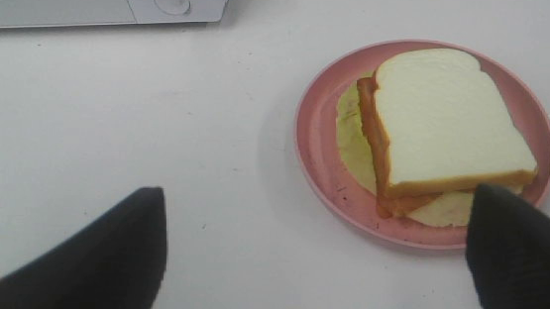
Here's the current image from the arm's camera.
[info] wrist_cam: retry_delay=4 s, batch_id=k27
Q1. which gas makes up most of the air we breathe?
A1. nitrogen

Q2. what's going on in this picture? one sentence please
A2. two dark gripper fingers are over a white surface, with a sandwich on a pink plate to the right and part of a grey object at the top left.

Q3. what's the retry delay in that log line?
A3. the retry delay is 4 s.

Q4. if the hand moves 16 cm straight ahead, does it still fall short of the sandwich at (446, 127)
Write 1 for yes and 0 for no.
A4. 1

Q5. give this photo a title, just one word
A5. lunch

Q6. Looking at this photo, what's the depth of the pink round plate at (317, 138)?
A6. 43.0 cm from the camera.

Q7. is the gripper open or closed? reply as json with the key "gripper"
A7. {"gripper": "open"}

